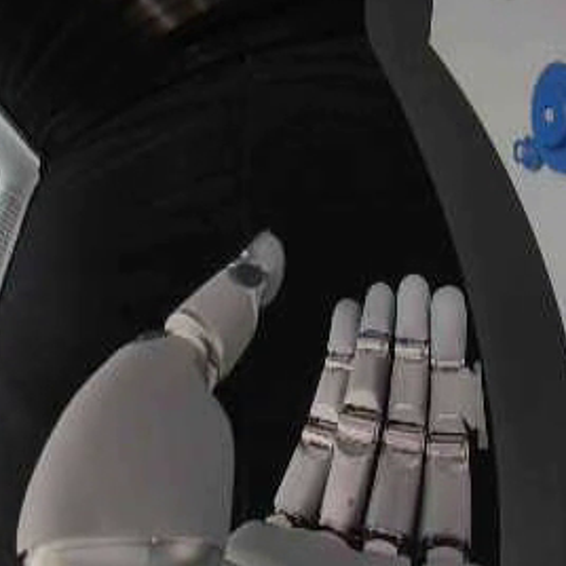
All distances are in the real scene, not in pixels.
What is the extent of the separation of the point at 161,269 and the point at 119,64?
0.983 meters

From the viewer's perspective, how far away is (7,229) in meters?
1.145

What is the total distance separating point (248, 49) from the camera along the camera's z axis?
118.8 centimetres

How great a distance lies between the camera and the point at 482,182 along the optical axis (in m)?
0.268

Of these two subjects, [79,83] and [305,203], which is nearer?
[305,203]

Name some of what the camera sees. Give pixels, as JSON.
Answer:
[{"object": "gear", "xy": [560, 110]}]

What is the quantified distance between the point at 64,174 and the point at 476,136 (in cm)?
170.8

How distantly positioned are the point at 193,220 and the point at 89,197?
2.031 ft

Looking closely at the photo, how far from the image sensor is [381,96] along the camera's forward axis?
3.060 feet

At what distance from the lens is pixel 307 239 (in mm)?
785

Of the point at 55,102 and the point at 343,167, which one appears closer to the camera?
the point at 343,167

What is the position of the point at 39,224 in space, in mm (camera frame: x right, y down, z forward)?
(-1227, -307, 1170)

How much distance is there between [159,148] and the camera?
3.575 feet

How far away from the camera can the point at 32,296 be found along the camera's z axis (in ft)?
3.254

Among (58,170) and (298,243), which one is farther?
(58,170)

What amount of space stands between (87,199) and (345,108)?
1.084 m

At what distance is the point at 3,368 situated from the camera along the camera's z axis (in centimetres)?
89.9

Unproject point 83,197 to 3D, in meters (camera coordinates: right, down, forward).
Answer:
(-0.884, -0.353, 1.122)
